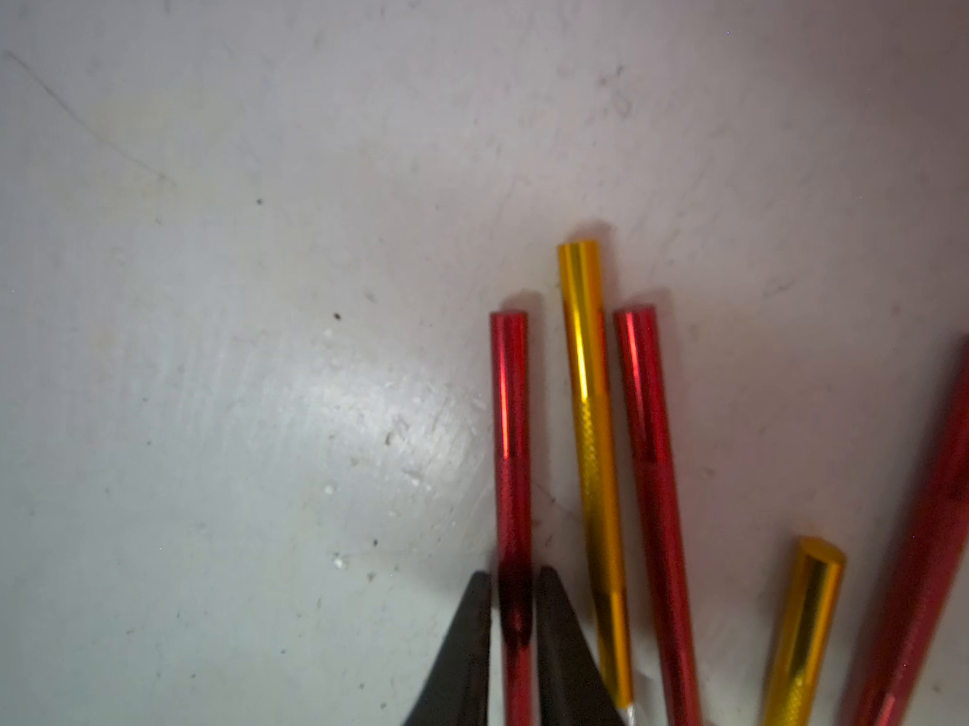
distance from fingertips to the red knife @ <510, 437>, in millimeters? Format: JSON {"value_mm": 37}
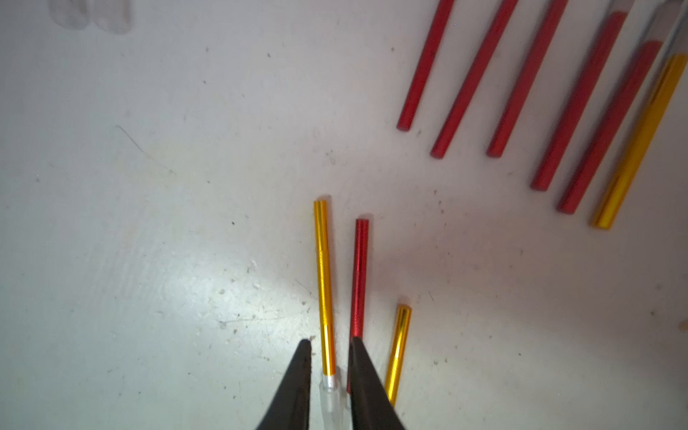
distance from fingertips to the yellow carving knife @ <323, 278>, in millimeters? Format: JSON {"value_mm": 47}
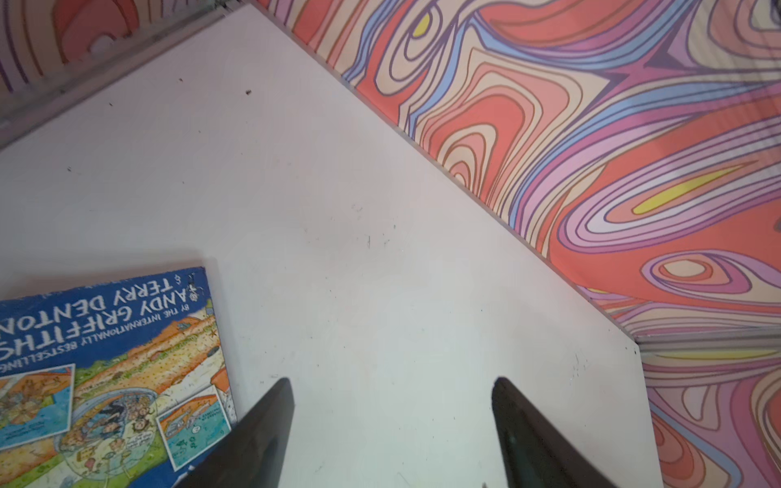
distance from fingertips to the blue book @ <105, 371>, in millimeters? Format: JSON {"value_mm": 220}
